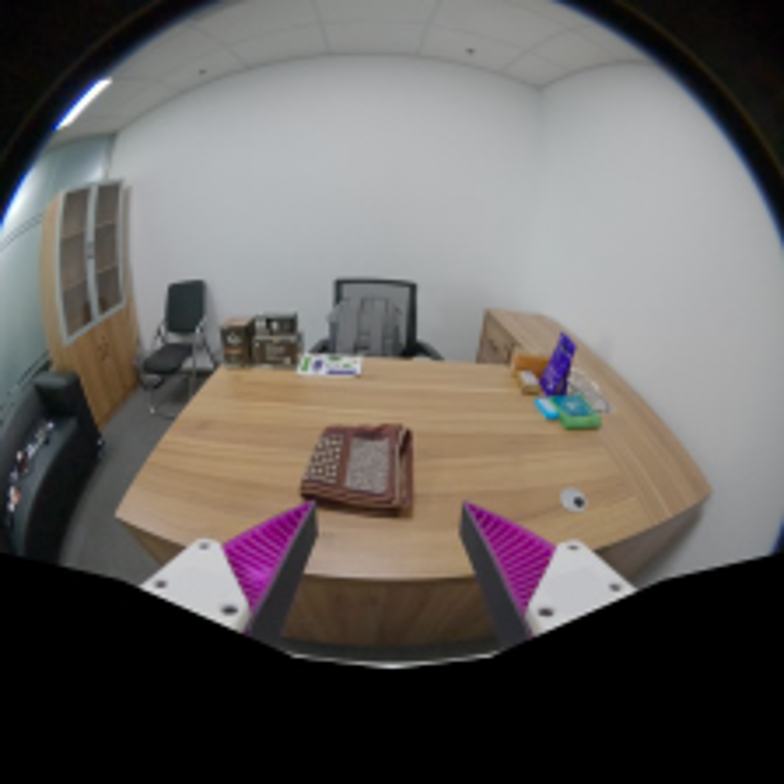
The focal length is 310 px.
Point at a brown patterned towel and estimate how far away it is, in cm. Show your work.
Location: (362, 467)
Opposite edges: (309, 467), (411, 467)
Apparent size = 411 − 309 = 102 px
Physical size ≈ 19.0 cm
Distance = focal length × physical size / apparent size = 310 × 19.0 / 102 = 57.7 cm
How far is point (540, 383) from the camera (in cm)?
92.5
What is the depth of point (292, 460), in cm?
58.6
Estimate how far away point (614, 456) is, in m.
0.641
